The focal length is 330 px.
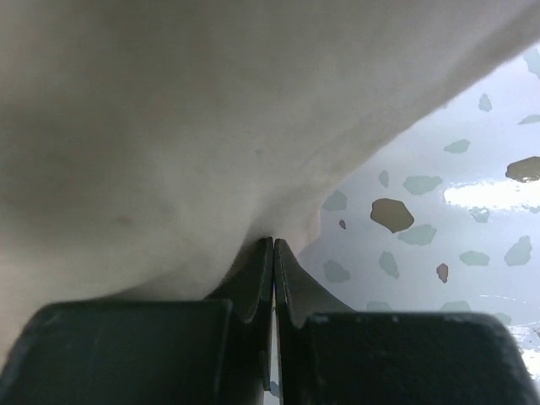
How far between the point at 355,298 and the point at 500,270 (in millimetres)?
66

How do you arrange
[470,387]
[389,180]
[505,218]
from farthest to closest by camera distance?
1. [389,180]
2. [505,218]
3. [470,387]

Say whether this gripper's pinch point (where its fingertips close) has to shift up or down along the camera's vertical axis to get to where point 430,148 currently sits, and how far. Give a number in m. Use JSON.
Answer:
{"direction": "up", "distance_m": 0.047}

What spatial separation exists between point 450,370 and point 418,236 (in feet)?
0.461

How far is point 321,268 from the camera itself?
179 mm

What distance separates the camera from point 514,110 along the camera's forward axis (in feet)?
0.486

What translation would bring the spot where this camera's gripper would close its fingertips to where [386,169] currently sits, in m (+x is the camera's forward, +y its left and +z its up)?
(0.020, -0.057, 0.038)

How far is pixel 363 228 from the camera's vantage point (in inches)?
6.75

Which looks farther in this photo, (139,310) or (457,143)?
(457,143)

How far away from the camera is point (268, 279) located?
0.329ft

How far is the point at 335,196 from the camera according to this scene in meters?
0.180

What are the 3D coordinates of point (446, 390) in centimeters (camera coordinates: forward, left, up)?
(2.9, -1.5, -1.6)

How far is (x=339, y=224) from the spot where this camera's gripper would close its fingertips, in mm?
45

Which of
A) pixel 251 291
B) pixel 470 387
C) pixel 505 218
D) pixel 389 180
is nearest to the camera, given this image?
pixel 470 387

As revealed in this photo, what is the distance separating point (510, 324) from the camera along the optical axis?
0.141m

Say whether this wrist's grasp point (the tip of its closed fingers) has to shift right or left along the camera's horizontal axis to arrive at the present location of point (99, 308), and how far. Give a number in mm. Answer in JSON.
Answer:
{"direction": "left", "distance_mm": 17}

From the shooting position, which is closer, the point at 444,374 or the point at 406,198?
the point at 444,374

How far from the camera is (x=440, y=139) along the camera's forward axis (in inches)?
6.30

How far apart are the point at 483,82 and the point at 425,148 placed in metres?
0.039

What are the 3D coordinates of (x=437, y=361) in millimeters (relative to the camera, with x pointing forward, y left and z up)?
(30, -15, -14)

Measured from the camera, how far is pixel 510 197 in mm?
145

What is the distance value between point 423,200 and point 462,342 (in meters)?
0.141

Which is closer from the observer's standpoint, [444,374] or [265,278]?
[444,374]

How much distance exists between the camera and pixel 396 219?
0.165 meters

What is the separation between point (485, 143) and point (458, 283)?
0.066 metres

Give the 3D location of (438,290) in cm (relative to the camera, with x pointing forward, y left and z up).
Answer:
(15.4, -7.5, -3.9)

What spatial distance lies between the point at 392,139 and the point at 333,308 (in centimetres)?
15.2
